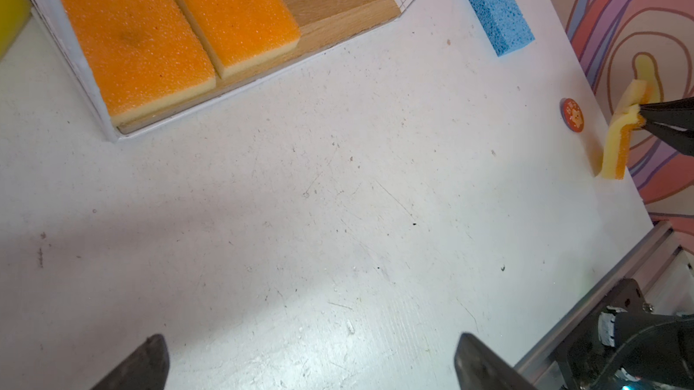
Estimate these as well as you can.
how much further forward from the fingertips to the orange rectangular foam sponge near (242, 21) about 17.4 centimetres
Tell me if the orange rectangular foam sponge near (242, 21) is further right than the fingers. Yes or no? no
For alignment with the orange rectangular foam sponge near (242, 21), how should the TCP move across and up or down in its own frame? left 4.6 centimetres, up 9.3 centimetres
